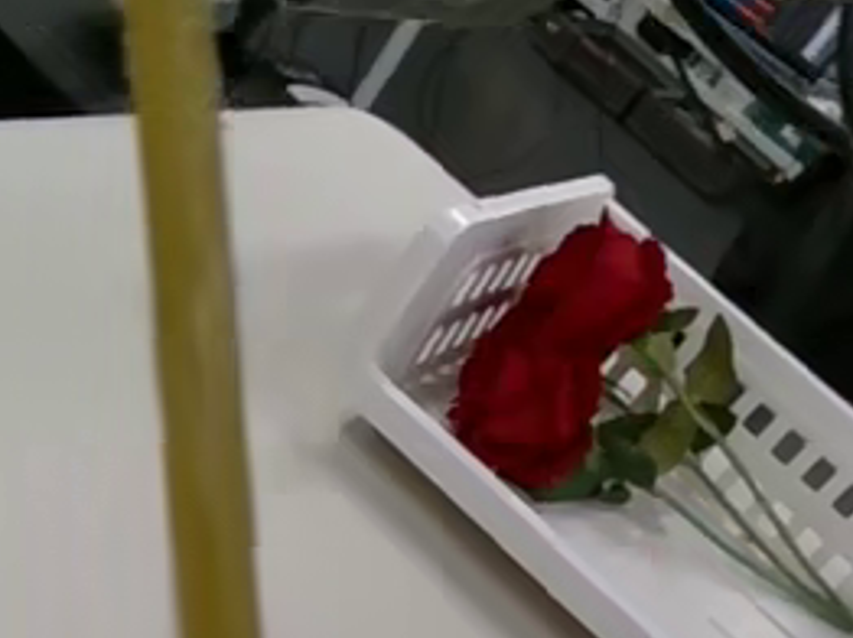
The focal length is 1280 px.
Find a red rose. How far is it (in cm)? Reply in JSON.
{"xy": [522, 411], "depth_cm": 66.9}
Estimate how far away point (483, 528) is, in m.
0.628
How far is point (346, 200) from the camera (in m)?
0.878
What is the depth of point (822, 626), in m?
0.782
